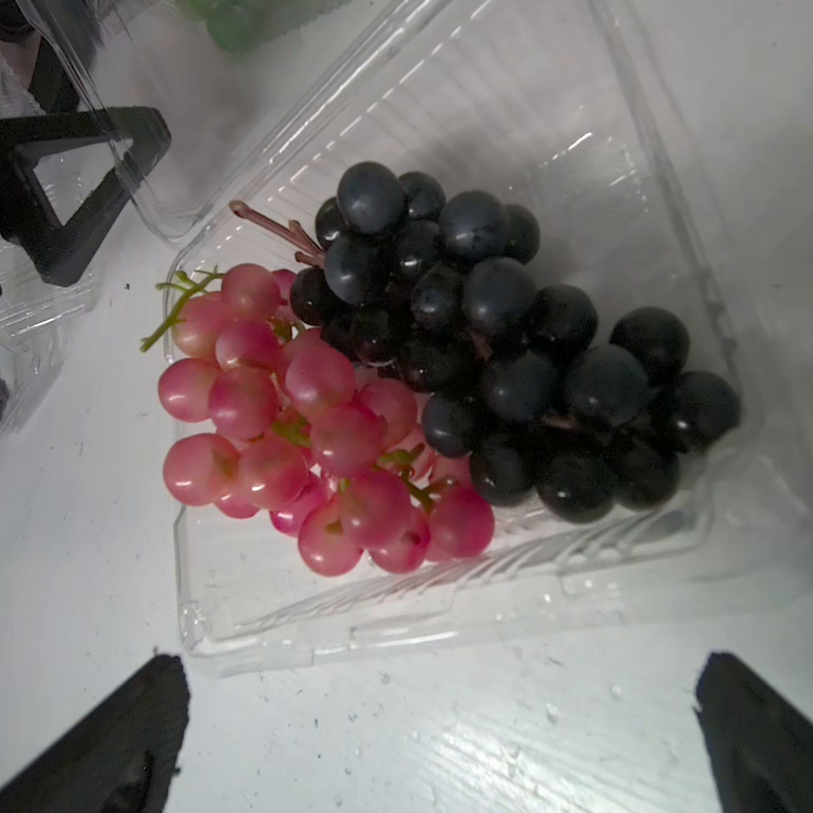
- sideways and vertical correction to aim the gripper at the container at (495, 87)?
- 17 millimeters to the right / 93 millimeters up
